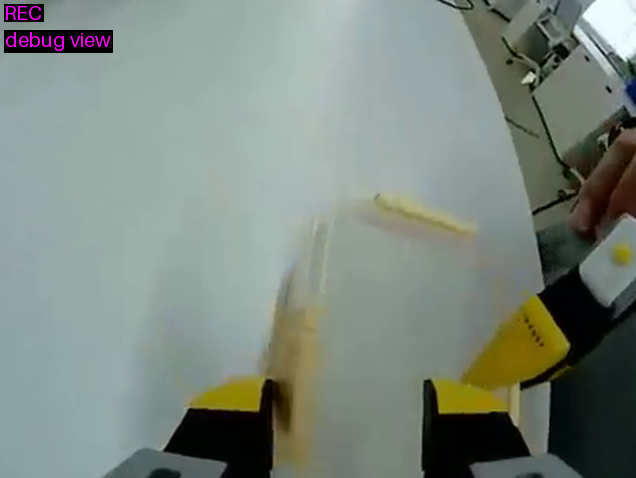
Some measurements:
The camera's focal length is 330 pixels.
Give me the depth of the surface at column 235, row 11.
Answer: 29.7 centimeters
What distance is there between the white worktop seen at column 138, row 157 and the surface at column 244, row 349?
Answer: 14.6 centimeters
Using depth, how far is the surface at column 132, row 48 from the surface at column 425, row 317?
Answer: 34.6 centimeters
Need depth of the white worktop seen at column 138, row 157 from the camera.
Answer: 20.0 centimeters
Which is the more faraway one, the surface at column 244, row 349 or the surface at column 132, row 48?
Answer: The surface at column 132, row 48
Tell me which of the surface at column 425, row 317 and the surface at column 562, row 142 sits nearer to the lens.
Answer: The surface at column 425, row 317
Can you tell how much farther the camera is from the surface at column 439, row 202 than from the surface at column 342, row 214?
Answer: 3.4 centimeters
